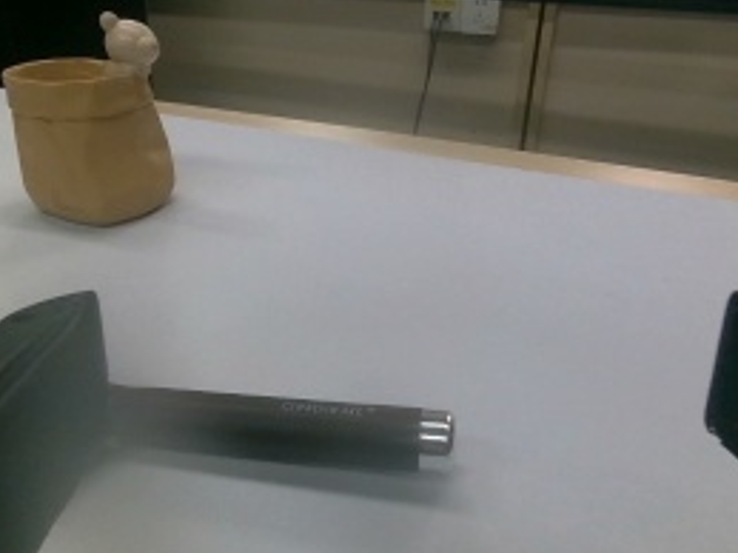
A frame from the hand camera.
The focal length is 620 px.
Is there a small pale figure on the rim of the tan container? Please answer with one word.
Yes

How far into the scene is the point at (x=488, y=98), counting from the camera in cm? Answer in JSON.
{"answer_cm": 150.9}

how far away is the point at (x=380, y=340) from the camera in this shot
[cm] Answer in JSON.
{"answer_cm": 25.2}

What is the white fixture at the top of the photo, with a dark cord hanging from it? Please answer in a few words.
An electrical outlet

Tell which is farther away: the spot at (x=280, y=423) or the point at (x=690, y=32). Answer in JSON.
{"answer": "point at (x=690, y=32)"}

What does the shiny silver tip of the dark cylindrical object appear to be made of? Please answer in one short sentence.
It appears to be made of metal.

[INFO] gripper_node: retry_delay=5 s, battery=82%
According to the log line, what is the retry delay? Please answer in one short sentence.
The retry delay is 5 s.

Between the point at (x=539, y=149) and the point at (x=41, y=155), which is further from where the shot was taken? Answer in JSON.
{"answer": "point at (x=539, y=149)"}

